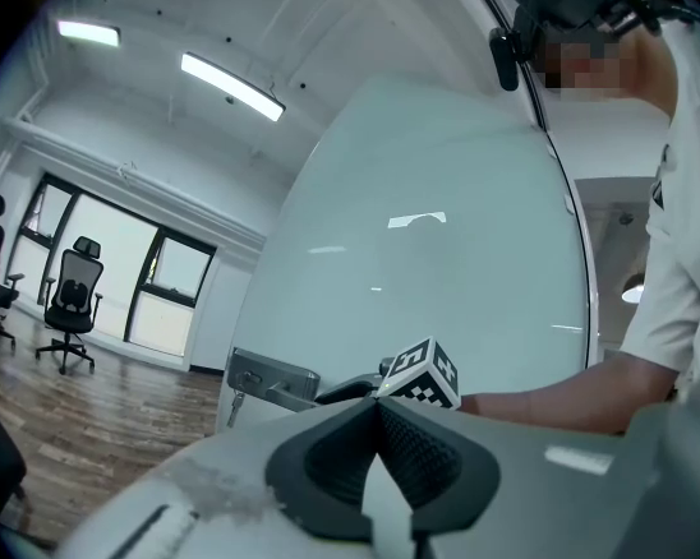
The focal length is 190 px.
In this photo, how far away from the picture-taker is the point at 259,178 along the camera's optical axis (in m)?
2.434

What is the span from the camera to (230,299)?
2336mm

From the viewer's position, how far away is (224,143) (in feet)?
6.894

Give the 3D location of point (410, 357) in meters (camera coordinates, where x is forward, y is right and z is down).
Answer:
(0.183, 0.062, 0.081)

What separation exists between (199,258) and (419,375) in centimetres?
291.2

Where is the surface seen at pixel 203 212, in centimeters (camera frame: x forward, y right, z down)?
(183.3, -159.8, -75.0)

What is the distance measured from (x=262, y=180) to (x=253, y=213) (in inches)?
19.79

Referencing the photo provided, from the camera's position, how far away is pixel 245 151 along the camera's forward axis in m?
2.279

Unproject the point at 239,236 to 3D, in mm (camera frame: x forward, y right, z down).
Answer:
(2320, -1414, -560)

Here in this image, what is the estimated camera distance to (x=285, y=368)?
0.979 ft

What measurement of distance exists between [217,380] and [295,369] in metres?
2.548

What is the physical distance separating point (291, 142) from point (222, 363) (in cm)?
294.8

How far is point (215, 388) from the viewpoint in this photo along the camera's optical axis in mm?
1784

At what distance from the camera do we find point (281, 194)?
263.0 cm

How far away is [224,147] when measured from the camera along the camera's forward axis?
210.8 cm

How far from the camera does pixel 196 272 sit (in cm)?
219.1
